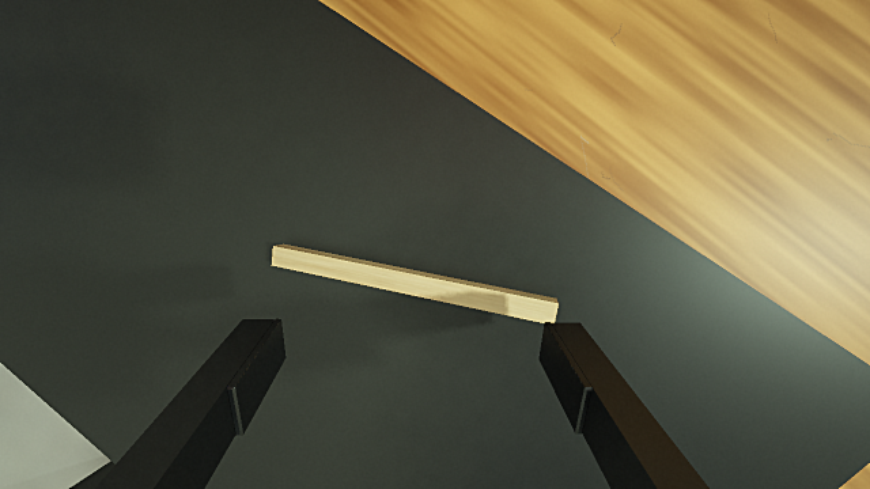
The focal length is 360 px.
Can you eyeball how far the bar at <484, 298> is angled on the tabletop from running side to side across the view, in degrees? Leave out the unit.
9
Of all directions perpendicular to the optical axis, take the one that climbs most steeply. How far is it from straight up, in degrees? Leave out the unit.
76
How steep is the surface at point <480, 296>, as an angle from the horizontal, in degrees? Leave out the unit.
1
